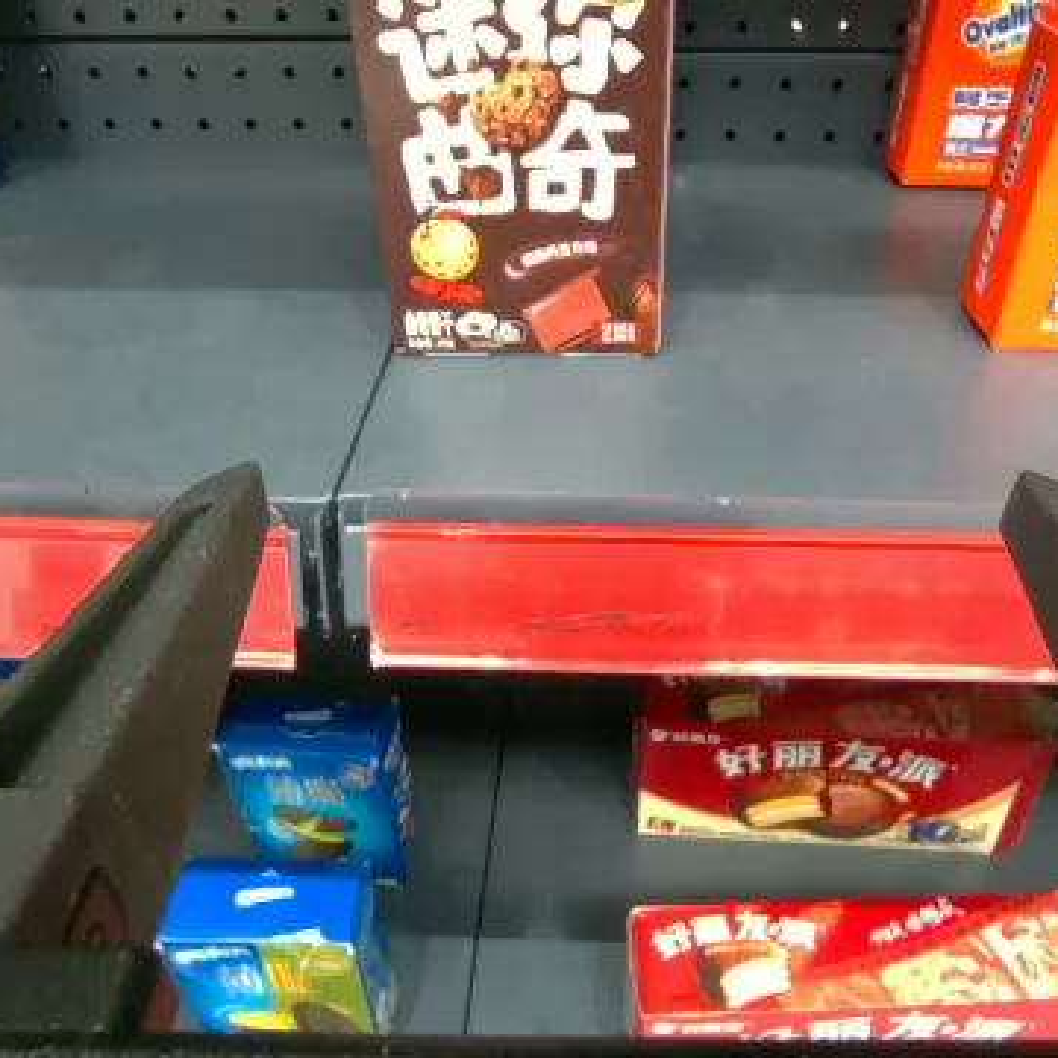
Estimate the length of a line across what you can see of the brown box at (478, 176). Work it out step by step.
Physical span ≈ 9.1 cm
Opposite edges: (374, 176), (665, 176)
Apparent span = 665 - 374 = 291 px
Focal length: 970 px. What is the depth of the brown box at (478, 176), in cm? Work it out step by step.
Depth = focal length * physical span / apparent span = 970 * 9.1 / 291 = 30.3 cm
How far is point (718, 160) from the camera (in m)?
0.515
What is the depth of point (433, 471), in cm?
27.6
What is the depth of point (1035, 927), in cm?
48.8
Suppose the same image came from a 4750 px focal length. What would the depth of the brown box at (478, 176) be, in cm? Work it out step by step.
Depth = focal length * physical span / apparent span = 4750 * 9.1 / 291 = 148.5 cm
